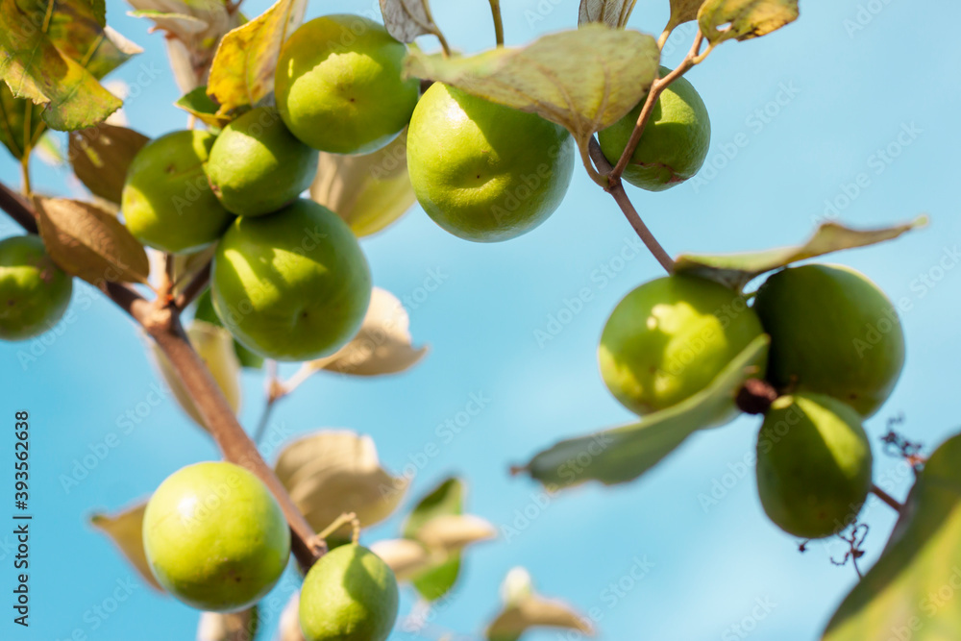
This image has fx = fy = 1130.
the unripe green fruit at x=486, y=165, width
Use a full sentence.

The span of the unripe green fruit at x=486, y=165 from edge to edge is 3.0 cm.

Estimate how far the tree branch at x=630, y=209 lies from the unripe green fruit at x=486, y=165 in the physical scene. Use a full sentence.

Measured in 3D, the distance from the unripe green fruit at x=486, y=165 to the tree branch at x=630, y=209 is 3.3 cm.

